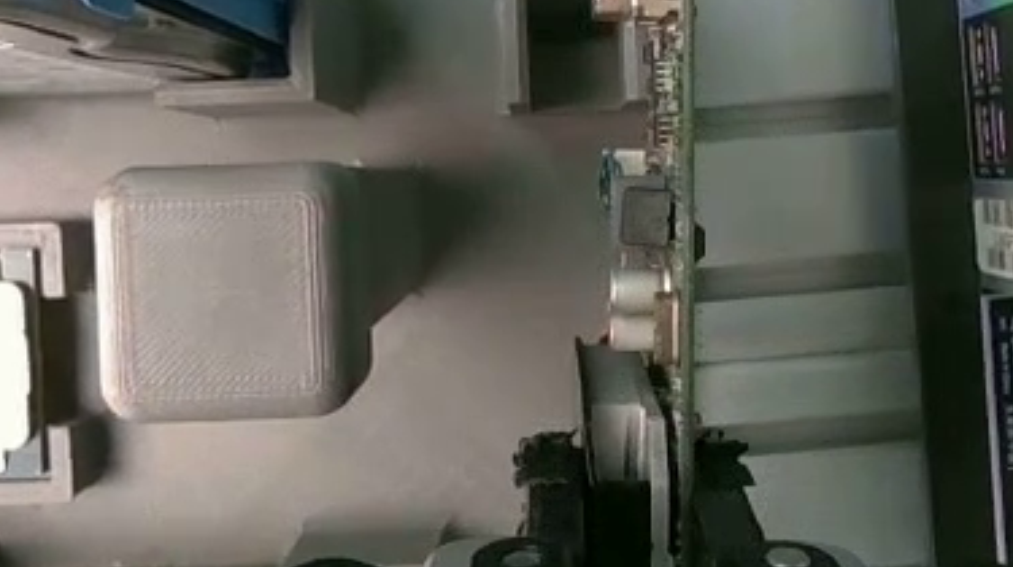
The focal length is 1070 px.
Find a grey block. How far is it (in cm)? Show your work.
Pixel: (247, 276)
Opposite edges: (256, 165), (265, 415)
Size in the image = √((265 - 256)² + (415 - 165)²) = 250 px
Actual size ≈ 2.8 cm
Distance = focal length · actual size / size in the image = 1070 · 2.8 / 250 = 12.0 cm
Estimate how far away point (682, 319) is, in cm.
15.3
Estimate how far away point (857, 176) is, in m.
0.265
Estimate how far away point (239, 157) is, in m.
0.259
